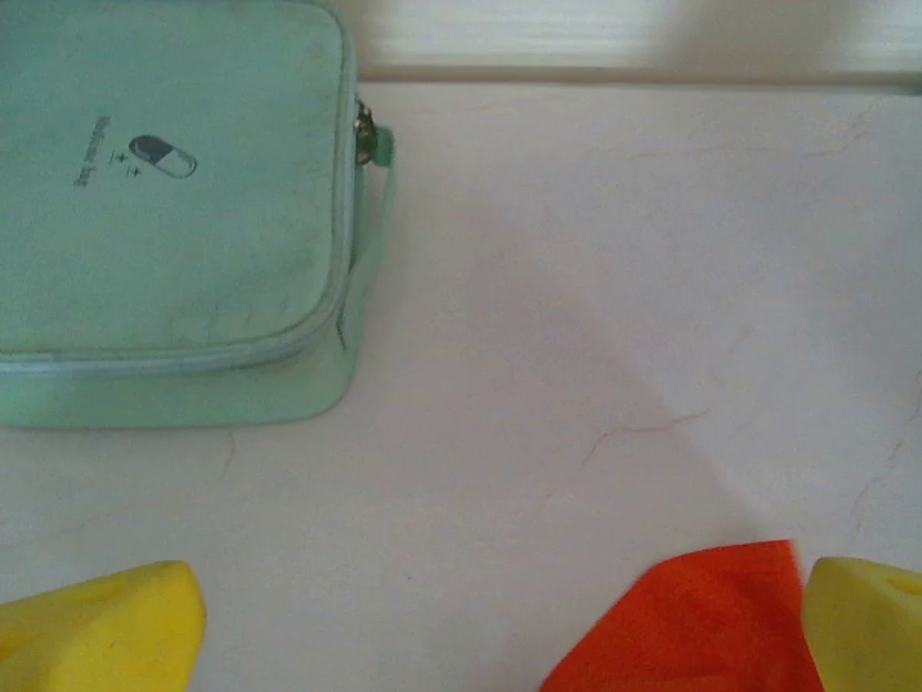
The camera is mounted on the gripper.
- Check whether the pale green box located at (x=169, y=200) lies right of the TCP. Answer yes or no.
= No.
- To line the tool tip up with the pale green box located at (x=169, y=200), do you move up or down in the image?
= up
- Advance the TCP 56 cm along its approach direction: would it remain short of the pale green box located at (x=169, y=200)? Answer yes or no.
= No.
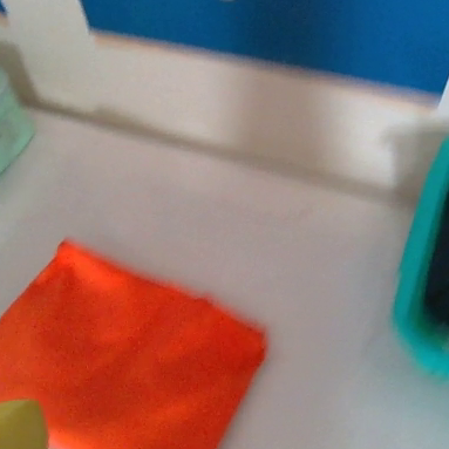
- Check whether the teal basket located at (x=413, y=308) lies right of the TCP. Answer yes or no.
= Yes.
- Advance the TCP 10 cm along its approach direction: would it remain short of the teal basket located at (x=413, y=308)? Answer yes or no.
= Yes.
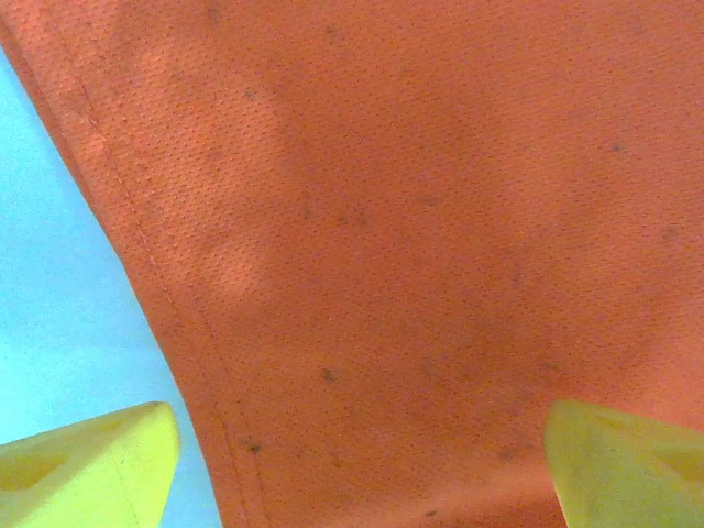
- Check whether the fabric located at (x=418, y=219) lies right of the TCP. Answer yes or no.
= Yes.
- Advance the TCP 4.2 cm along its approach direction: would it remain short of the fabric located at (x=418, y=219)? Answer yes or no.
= No.
